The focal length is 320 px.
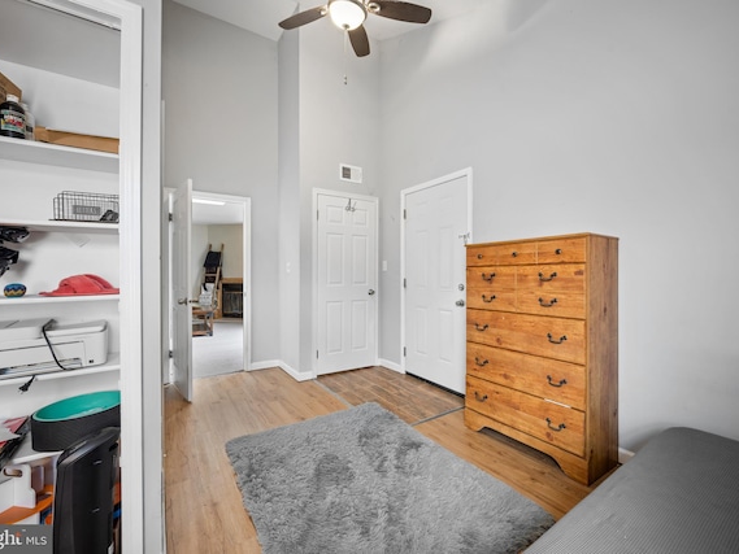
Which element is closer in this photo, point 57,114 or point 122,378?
point 122,378

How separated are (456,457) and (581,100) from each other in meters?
2.57

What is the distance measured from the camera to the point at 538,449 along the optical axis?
2.04 metres

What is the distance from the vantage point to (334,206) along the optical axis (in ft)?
12.7

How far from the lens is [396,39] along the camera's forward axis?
3.93 m

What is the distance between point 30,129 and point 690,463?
3119mm

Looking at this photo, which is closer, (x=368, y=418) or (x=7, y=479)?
(x=7, y=479)

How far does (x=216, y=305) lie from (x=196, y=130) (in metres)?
5.27

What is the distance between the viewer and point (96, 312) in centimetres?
174

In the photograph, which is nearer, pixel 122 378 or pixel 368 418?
pixel 122 378

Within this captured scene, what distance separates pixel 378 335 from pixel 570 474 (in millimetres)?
2610

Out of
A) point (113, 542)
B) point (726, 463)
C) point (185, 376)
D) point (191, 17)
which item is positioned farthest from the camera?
point (191, 17)

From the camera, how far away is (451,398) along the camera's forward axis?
311 centimetres

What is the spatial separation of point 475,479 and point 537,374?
2.39ft

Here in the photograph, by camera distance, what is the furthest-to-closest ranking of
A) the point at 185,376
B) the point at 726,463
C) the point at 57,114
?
1. the point at 185,376
2. the point at 57,114
3. the point at 726,463

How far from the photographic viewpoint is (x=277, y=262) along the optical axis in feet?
13.8

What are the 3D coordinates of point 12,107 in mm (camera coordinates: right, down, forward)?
(-1495, -713, 1398)

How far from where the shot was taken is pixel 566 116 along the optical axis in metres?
2.29

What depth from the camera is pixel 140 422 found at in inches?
52.5

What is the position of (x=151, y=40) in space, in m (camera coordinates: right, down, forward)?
(-0.89, -0.96, 1.34)

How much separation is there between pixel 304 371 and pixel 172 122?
3109mm

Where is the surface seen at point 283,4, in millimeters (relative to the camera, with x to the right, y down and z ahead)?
(-952, -3035, 3634)

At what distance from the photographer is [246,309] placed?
3.99 m
